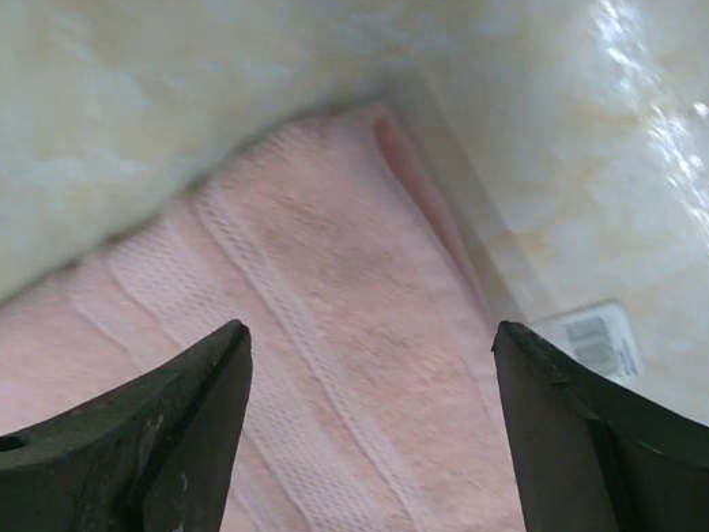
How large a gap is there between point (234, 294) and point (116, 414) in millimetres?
137

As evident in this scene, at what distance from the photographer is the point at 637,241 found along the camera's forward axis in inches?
7.11

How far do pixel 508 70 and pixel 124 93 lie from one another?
0.129 metres

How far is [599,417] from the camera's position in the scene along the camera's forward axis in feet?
0.273

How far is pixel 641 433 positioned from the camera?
0.076m

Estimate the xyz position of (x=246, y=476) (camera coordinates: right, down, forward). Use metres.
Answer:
(-0.046, 0.091, 0.259)

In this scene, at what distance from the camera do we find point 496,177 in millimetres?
184

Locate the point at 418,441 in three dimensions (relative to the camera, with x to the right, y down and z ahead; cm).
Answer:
(2.5, 6.8, 23.0)

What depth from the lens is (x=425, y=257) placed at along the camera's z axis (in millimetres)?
200

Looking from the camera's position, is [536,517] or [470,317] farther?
[470,317]

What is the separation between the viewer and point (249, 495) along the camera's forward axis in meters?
0.263

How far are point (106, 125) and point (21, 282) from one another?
0.273 ft

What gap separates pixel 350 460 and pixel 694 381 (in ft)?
0.437

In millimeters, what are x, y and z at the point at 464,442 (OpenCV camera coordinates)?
(43, 68, 226)

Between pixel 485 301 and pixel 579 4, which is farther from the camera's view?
pixel 485 301

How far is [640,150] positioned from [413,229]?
7.5cm

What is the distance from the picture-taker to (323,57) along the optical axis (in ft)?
0.600

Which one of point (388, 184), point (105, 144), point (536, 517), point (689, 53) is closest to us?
point (536, 517)

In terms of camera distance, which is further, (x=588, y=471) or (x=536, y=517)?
(x=536, y=517)

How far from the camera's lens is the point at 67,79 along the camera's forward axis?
0.207 metres

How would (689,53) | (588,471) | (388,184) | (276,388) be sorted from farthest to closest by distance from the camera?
1. (276,388)
2. (388,184)
3. (689,53)
4. (588,471)

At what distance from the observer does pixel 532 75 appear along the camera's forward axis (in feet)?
0.557

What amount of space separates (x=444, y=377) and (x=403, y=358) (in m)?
0.017
